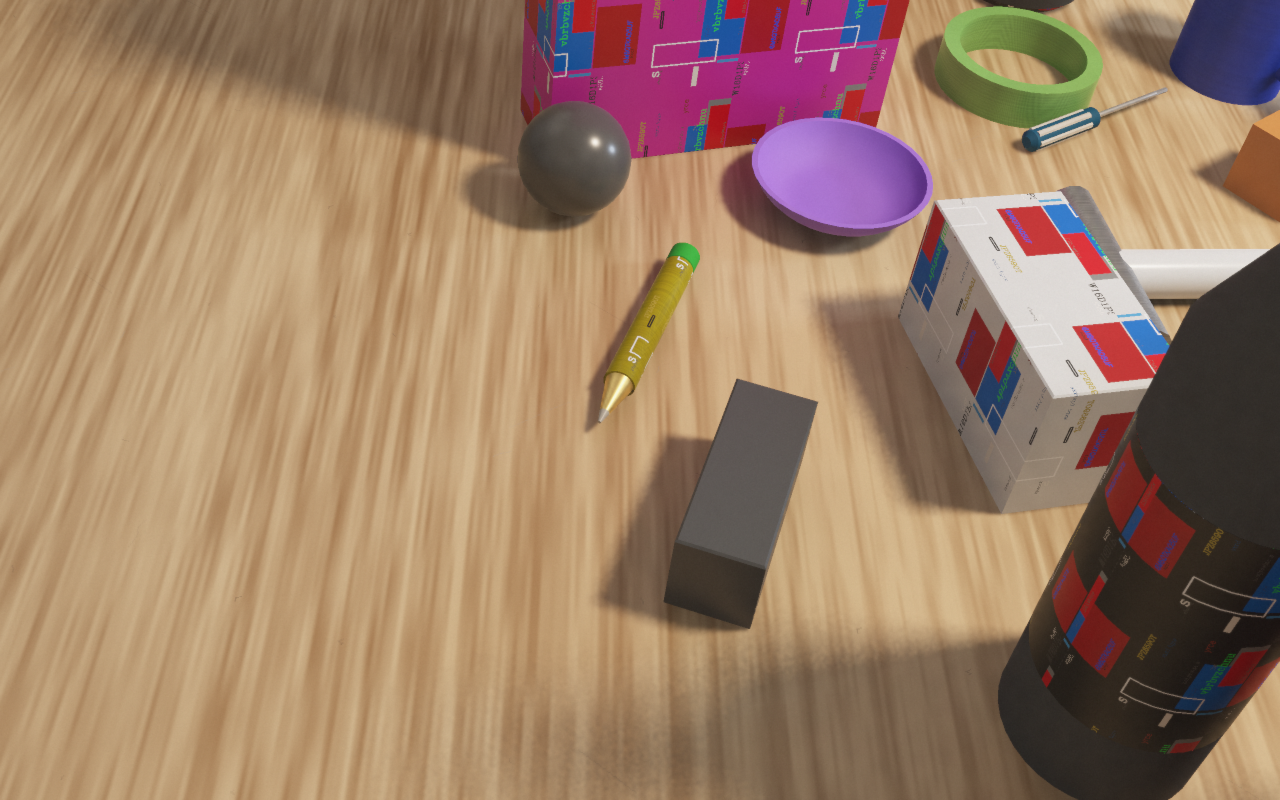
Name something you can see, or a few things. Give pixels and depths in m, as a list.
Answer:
- bowl (841, 176): 0.747 m
- marker (648, 327): 0.632 m

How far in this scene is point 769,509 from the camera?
1.741 ft

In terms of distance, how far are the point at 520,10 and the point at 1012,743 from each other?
531mm

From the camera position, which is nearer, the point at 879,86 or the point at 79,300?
the point at 79,300

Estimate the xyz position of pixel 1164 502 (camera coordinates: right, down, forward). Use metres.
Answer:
(0.154, 0.030, 0.408)

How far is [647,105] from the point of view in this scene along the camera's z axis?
72.3 centimetres

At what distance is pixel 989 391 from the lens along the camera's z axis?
592 millimetres

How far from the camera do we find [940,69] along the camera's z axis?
824mm

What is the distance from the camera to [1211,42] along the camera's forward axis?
0.830 meters

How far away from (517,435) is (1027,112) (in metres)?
0.384

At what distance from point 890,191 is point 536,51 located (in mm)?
200

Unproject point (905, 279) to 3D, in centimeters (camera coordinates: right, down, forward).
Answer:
(13.3, -6.1, 69.8)

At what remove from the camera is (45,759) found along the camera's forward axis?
47.3cm

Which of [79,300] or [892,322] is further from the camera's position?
[892,322]

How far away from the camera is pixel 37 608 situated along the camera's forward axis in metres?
0.514

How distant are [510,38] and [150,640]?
44.3 cm

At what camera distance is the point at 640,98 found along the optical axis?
718mm

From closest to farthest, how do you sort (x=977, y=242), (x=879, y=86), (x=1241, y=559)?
(x=1241, y=559), (x=977, y=242), (x=879, y=86)
